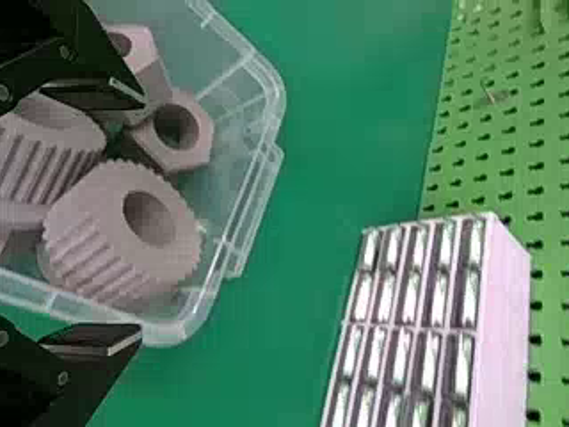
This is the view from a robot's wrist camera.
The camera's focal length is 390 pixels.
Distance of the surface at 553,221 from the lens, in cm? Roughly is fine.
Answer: The surface at 553,221 sits about 57 centimetres away.
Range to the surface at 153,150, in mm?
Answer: Estimated at 385 millimetres.
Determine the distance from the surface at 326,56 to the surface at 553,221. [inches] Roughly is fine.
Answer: 18 inches or so.
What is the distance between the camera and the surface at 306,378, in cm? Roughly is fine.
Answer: That's 54 centimetres.
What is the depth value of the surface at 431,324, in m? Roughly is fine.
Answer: Close to 0.48 metres.
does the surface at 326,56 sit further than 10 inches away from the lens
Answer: Yes.
